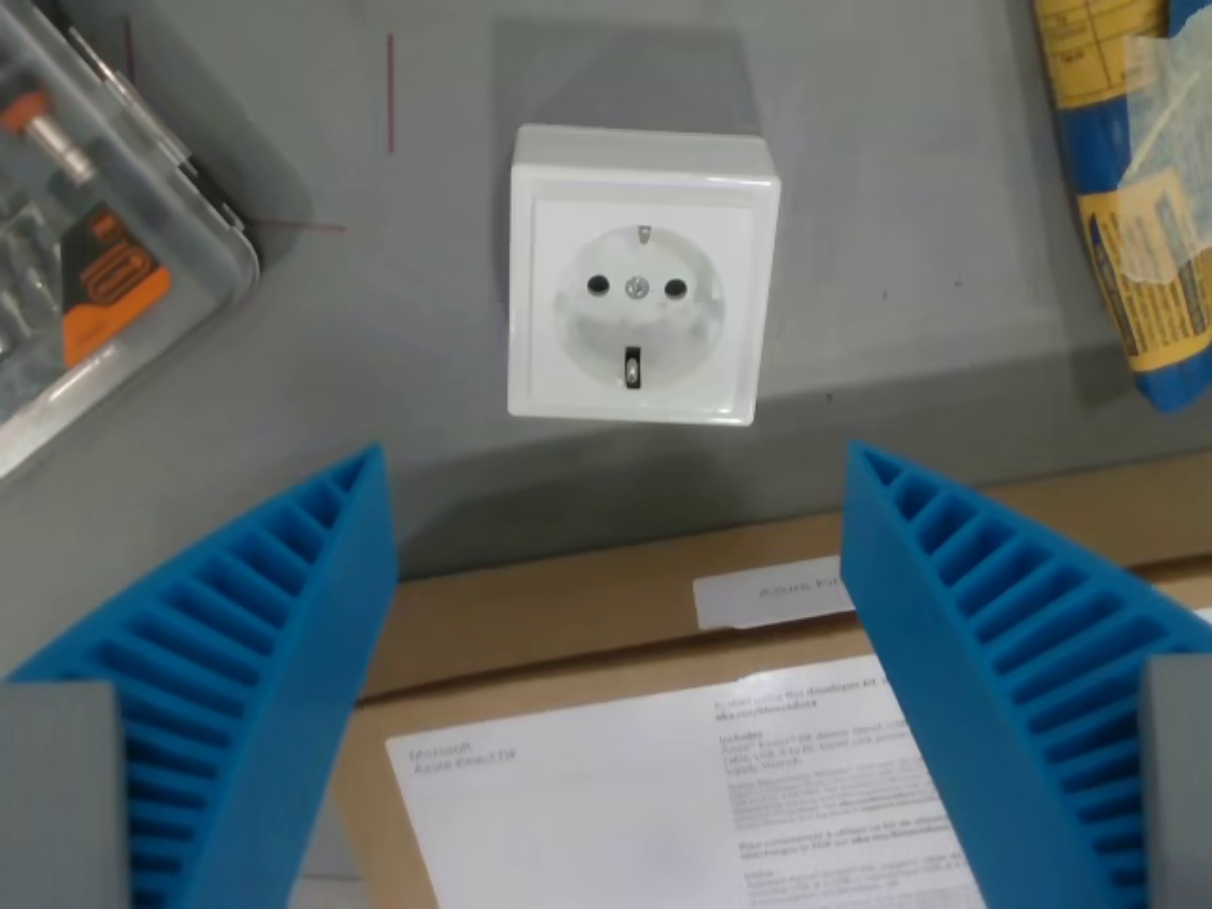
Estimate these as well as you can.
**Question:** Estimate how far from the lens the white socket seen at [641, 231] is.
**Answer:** 26.0cm

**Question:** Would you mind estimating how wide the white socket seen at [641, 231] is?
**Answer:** 5.9cm

